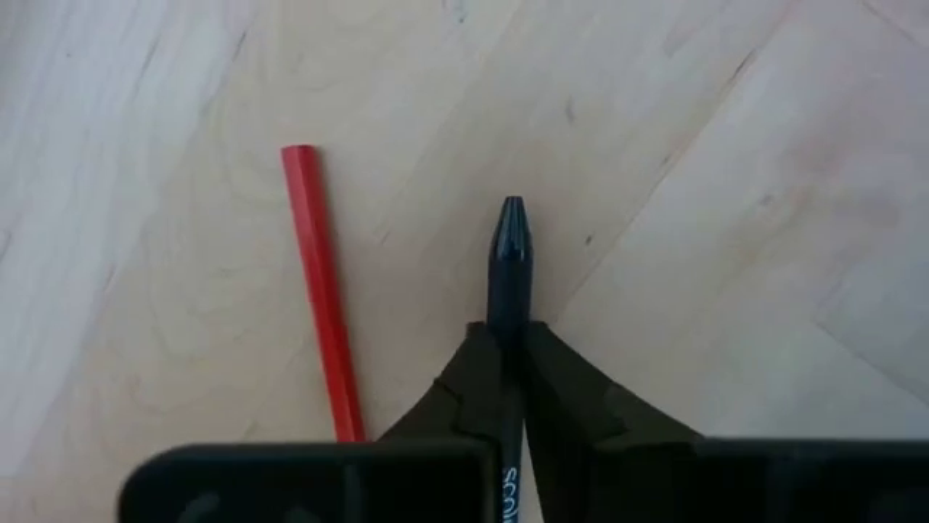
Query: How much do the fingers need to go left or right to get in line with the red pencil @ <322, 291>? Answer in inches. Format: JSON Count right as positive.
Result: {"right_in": -1.7}
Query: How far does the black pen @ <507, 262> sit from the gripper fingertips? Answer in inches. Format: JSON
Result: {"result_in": 0.9}
